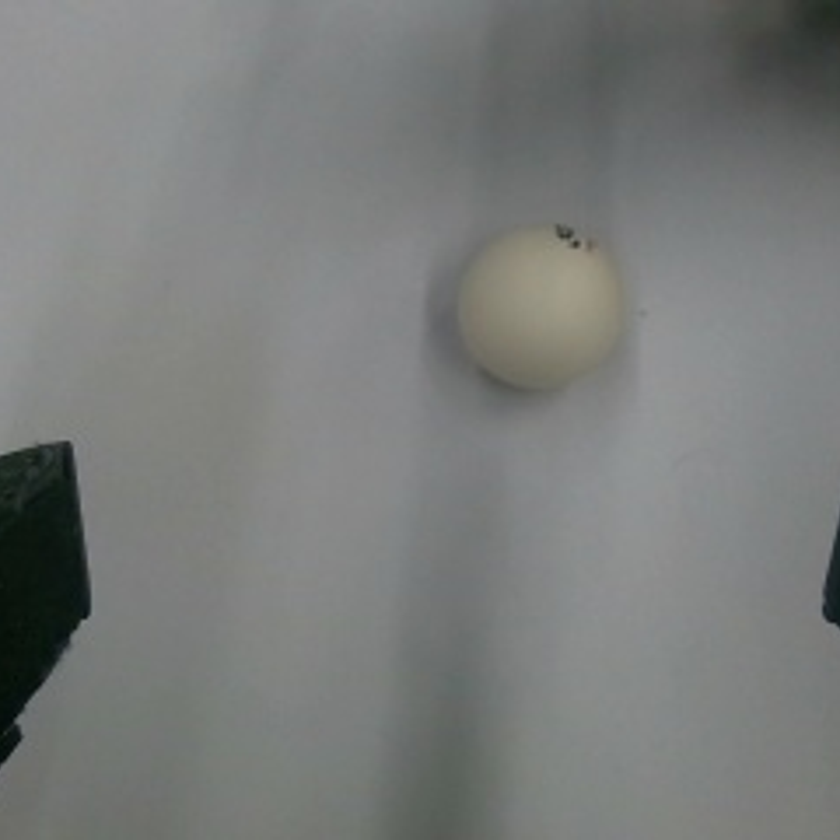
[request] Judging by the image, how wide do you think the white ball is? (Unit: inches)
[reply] 1.5
